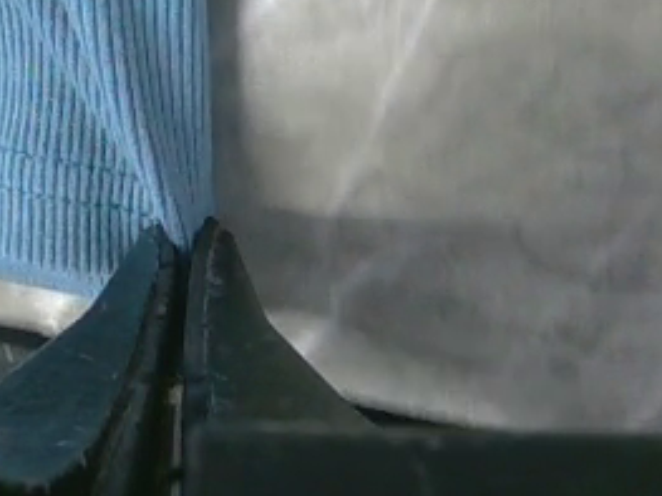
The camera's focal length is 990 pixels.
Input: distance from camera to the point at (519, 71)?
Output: 12.3 cm
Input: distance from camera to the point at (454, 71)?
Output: 12.6 cm
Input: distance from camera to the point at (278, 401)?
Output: 8.6 cm
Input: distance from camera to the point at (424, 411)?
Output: 15.7 cm
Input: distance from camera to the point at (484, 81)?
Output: 12.5 cm
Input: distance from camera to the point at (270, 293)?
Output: 15.4 cm
